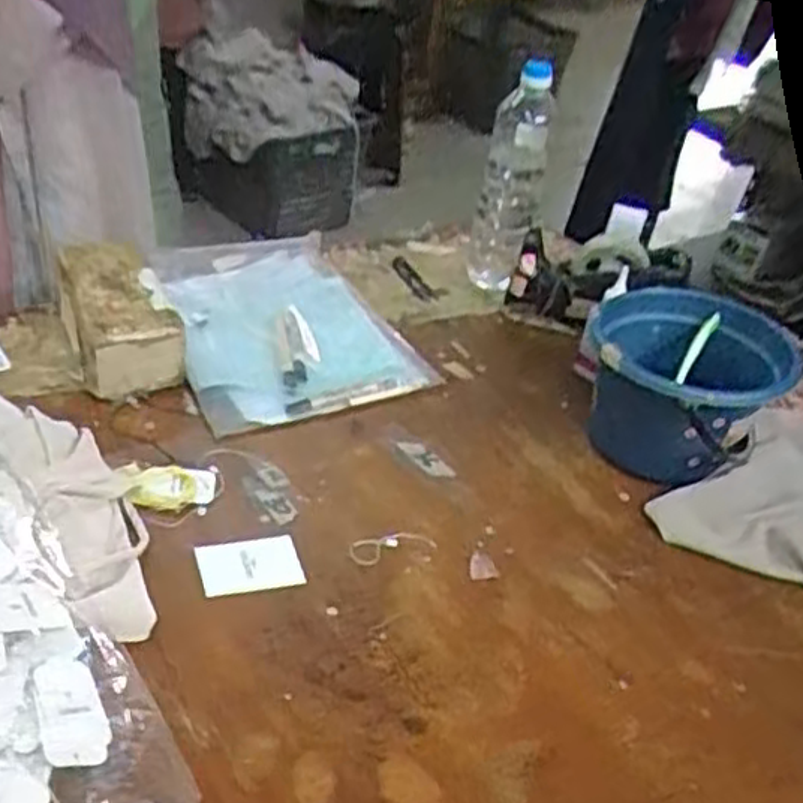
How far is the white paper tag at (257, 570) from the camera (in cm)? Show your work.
Edges: (198, 573), (299, 559)
Real span ~ 9.2 cm
Span in the image = sqrt((299 - 198)**2 + (573 - 559)**2) = 102 px
Focal length ~ 950 px
Distance from the camera = focal length * real span / span in the image = 950 * 9.2 / 102 = 85.7 cm
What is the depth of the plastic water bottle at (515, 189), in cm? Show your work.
Edges: (540, 58), (490, 292)
Real span ~ 28.5 cm
Span in the image = sqrt((540 - 490)**2 + (292 - 58)**2) = 239 px
Distance from the camera = focal length * real span / span in the image = 950 * 28.5 / 239 = 113.3 cm
